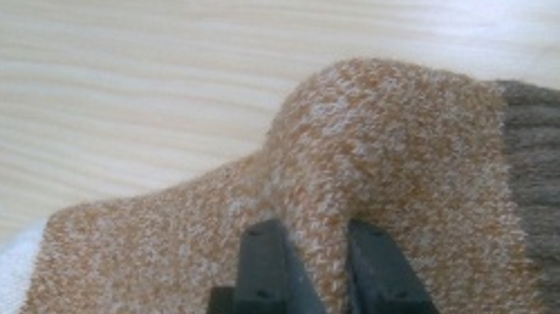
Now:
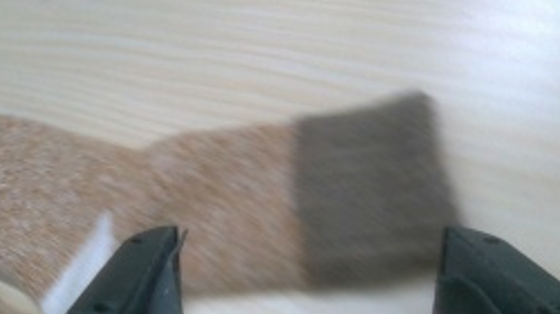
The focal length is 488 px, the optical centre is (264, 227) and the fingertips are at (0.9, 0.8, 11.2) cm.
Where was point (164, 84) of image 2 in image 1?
[123, 129]
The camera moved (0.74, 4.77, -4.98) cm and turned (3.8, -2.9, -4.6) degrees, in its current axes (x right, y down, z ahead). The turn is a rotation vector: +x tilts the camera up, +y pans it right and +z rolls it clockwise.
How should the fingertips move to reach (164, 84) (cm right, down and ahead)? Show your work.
Same point in image 1: (123, 129)
Lens distortion: small
Corrected for the turn = (123, 129) rotated by (-3.8, 2.9, 4.6) degrees = (158, 154)
Disparity in y = 154 - 84 = 70 px
Pixels from centre = 154 - 227 = -73 px
Depth = (focal length · move down - pixels from centre · move ahead) / disparity = (488 · 4.77 - (-73) · (-4.98)) / 70 = (2327.76 - 363.54) / 70 = 1964.22 / 70 = 28.1 cm
Right of the camera = (x - centre x) · depth / focal length = (164 - 264) · 28.1 / 488 = -5.8 cm
Down from the camera = (y - centre y) · depth / focal length = (84 - 227) · 28.1 / 488 = -8.2 cm
Offset = (right, down, depth) - fingertips = (-5.8, -8.2, 28.1) - (0.9, 0.8, 11.2) = (-6.7, -9.0, 16.9) cm
Between the fingers? no
